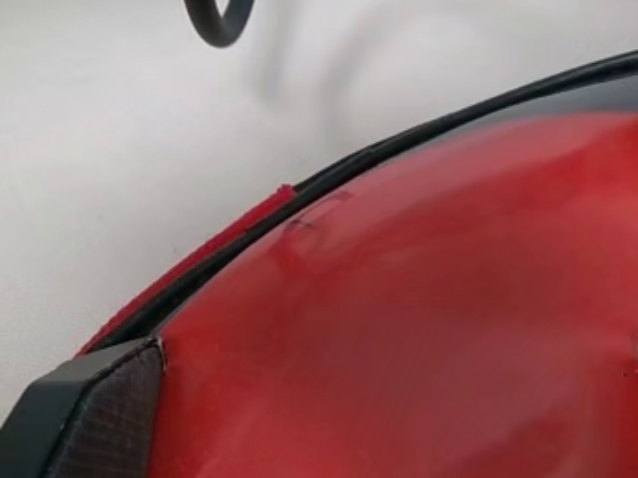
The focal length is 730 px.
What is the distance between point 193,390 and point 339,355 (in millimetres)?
21

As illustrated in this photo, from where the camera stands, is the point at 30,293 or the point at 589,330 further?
the point at 30,293

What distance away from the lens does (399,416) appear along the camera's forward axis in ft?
0.315

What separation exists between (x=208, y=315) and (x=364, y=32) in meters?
0.110

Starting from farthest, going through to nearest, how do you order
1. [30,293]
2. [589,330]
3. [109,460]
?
[30,293]
[589,330]
[109,460]

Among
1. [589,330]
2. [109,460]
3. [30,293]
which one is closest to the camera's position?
[109,460]

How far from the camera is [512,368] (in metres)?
0.101

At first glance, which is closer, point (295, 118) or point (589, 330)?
point (589, 330)

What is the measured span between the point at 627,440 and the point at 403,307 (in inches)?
1.40

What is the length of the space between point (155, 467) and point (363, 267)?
0.042m

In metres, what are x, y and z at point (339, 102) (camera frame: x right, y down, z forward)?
(0.005, -0.032, 0.177)

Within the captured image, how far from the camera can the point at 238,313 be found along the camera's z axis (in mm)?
106

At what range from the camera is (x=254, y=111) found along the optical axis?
0.176 metres

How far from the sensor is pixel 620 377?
0.100m

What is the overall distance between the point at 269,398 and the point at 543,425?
0.123 ft

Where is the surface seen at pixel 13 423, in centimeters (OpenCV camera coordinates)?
(-3.0, 1.8, 7.0)

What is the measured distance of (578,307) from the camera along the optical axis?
10.6 cm

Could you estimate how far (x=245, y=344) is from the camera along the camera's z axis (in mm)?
103

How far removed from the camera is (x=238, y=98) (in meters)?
0.178

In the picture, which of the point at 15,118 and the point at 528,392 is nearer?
the point at 528,392

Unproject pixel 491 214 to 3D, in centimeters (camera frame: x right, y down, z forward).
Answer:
(2.7, -0.4, 11.5)

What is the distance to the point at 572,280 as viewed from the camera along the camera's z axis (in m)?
0.109
